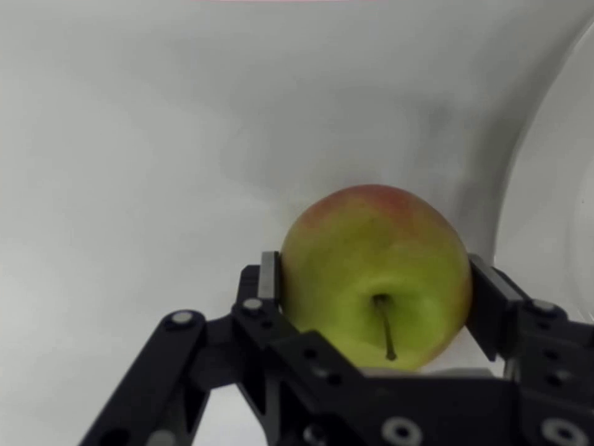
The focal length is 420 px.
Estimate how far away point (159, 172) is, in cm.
17.7
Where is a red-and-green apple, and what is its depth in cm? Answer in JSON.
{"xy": [373, 248], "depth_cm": 13.5}
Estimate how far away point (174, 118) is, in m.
0.17
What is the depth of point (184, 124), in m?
0.17
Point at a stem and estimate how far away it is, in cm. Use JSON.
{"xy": [387, 329], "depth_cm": 13.9}
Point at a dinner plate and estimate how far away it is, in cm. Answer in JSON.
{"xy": [542, 217], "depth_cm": 18.4}
